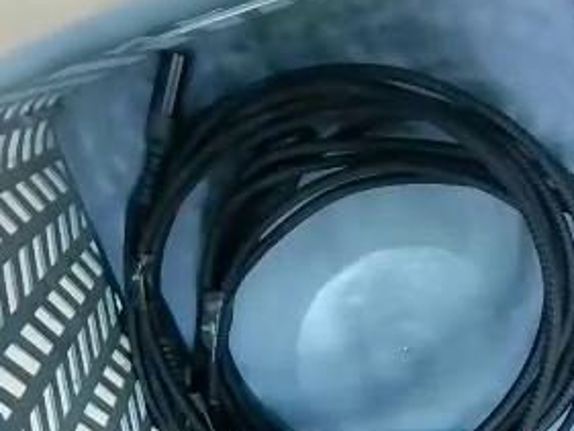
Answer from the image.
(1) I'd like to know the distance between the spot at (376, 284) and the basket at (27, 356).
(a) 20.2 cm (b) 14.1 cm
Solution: b
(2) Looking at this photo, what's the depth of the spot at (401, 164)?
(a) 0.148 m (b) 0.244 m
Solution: b
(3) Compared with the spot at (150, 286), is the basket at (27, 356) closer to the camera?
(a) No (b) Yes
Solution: b
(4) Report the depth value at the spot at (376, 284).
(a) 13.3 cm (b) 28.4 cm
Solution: b
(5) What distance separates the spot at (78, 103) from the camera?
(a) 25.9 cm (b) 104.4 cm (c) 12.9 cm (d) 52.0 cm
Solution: a
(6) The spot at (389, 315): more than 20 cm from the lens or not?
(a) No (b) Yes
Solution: b
